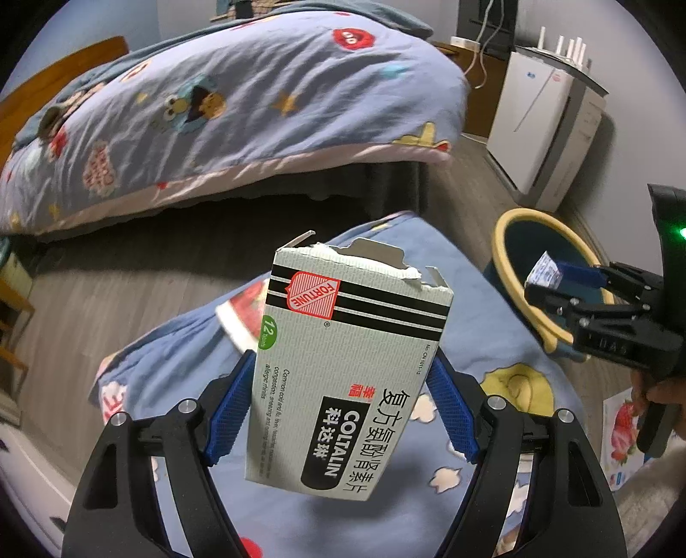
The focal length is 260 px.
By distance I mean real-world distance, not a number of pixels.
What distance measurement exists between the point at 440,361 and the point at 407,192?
1.559 ft

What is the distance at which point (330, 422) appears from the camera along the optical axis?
9.5 cm

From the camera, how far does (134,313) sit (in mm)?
530

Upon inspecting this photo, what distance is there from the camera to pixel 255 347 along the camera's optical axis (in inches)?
9.16

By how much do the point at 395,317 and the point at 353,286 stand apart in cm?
1.8

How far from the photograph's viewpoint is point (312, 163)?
38.6cm

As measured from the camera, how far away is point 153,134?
0.381 metres

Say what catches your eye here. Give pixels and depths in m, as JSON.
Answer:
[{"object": "bed", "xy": [214, 107], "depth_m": 0.367}, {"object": "medicine box", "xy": [343, 368], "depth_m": 0.093}]

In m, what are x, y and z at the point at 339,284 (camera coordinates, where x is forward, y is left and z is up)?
(0.090, 0.001, 0.000)

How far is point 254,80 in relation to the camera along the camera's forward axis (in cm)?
34.2

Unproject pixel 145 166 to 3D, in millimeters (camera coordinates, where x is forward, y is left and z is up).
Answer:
(419, 438, 259)

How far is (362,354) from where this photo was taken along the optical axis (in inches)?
3.65

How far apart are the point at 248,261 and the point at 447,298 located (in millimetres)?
604

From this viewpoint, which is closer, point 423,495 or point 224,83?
point 423,495

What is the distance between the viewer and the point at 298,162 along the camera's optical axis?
0.387 metres

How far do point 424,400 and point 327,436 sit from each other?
17.4 cm

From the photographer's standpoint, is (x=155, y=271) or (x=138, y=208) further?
(x=155, y=271)

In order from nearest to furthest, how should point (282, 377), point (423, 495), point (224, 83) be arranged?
1. point (282, 377)
2. point (423, 495)
3. point (224, 83)
